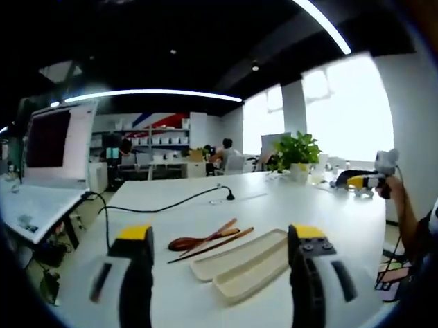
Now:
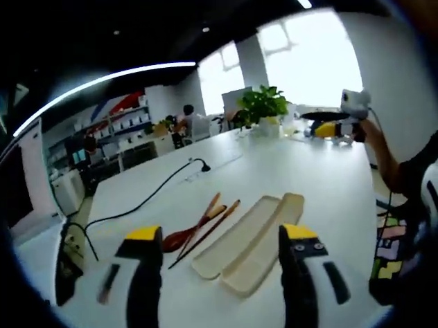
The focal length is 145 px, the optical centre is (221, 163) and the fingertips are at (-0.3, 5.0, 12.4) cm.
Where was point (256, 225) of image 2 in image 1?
[262, 248]
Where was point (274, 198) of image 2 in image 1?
[284, 232]
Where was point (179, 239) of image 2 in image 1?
[187, 243]
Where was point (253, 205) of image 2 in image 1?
[265, 234]
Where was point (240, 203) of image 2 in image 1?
[253, 230]
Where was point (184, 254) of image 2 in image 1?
[188, 256]
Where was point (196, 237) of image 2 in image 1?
[203, 246]
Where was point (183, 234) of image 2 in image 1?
[192, 240]
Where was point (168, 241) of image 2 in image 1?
[176, 243]
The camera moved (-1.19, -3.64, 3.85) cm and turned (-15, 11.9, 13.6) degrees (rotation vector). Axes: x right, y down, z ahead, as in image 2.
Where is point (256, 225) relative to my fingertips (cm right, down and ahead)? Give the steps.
Match in image 1: (262, 248)
Lens distortion: too large to triangulate
Estimated depth ≈ 26.9 cm
Right of the camera ≈ 6.9 cm
Down from the camera ≈ 12.7 cm
From the fingertips = (right, down, depth) − fingertips = (6.9, 12.7, 26.9) − (-0.3, 5.0, 12.4) = (7.2, 7.7, 14.5) cm
Would the fingertips close on that exact spot? no
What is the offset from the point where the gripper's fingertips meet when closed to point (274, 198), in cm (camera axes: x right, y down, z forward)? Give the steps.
Match in image 1: (284, 232)
Lens distortion: too large to triangulate
Estimated depth ≈ 33.2 cm
Right of the camera ≈ 12.7 cm
Down from the camera ≈ 8.7 cm
From the fingertips = (right, down, depth) − fingertips = (12.7, 8.7, 33.2) − (-0.3, 5.0, 12.4) = (13.0, 3.7, 20.8) cm
Would the fingertips close on that exact spot? no
